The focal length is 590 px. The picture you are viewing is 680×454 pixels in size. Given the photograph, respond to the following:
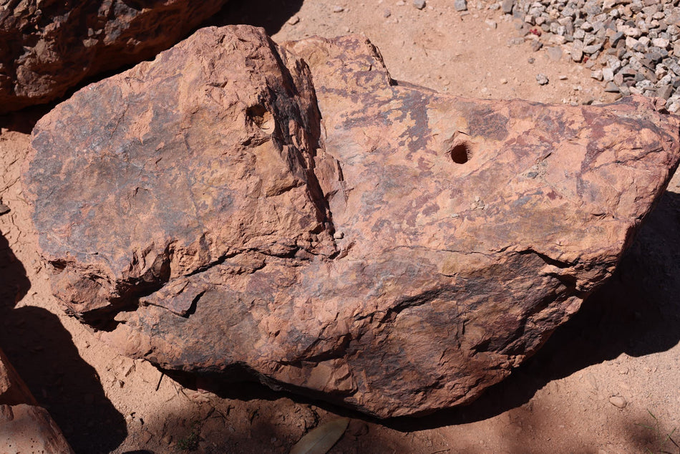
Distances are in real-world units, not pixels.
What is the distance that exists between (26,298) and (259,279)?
1.71 meters

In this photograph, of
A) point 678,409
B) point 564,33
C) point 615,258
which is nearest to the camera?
point 615,258

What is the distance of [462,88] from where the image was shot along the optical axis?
163 inches

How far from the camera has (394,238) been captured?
2.31m

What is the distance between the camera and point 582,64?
13.7 ft

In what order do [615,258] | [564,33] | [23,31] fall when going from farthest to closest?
1. [564,33]
2. [23,31]
3. [615,258]

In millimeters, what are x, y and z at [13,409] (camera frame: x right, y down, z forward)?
(-1301, 730, 2344)

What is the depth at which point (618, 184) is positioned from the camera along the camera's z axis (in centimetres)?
220

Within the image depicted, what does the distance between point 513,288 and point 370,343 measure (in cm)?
60

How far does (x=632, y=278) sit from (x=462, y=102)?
1.44m

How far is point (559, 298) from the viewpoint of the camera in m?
2.38

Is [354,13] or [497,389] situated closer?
[497,389]

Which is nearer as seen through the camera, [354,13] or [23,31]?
[23,31]

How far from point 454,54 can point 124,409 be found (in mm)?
3192

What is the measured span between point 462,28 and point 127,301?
3.22 m

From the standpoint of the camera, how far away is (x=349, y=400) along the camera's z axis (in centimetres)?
254

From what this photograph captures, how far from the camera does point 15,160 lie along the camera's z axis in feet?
12.1

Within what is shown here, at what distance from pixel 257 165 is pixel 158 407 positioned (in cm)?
141

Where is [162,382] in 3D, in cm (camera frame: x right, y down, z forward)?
(-90, 79, 297)

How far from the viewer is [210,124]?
2307 millimetres

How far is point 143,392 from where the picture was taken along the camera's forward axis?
295 cm

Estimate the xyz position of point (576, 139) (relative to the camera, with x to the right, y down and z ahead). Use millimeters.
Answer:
(936, -344, 2324)

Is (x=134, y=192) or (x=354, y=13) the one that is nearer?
(x=134, y=192)
